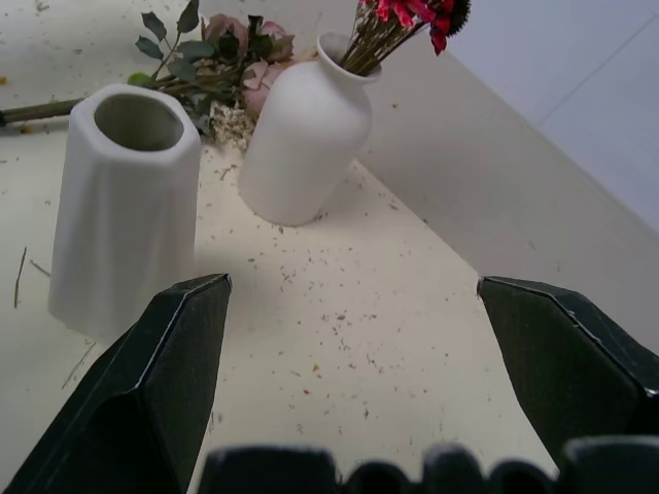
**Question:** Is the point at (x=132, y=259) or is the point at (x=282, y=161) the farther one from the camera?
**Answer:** The point at (x=282, y=161).

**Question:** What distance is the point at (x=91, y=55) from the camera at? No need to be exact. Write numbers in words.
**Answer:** Thirty-five centimetres.

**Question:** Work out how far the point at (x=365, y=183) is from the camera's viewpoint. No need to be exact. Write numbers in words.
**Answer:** Forty-two centimetres.

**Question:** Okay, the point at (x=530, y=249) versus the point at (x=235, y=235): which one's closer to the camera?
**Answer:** The point at (x=235, y=235).

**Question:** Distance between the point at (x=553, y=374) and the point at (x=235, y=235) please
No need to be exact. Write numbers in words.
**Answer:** Twenty-seven centimetres.

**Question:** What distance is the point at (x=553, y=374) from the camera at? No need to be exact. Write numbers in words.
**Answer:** Seven centimetres.

